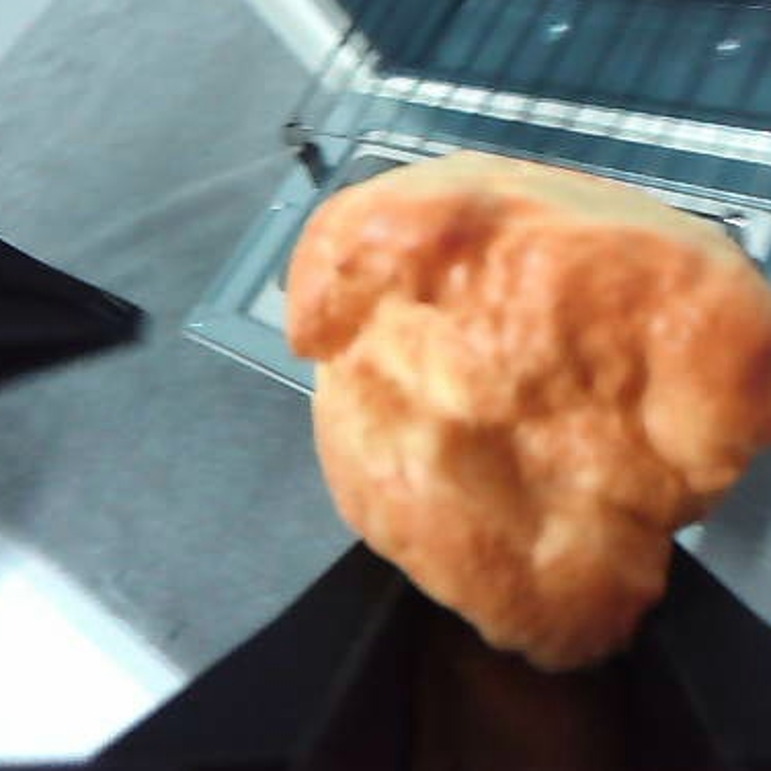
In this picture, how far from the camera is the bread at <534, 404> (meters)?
~0.080 m
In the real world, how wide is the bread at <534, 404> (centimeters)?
~4.6 cm
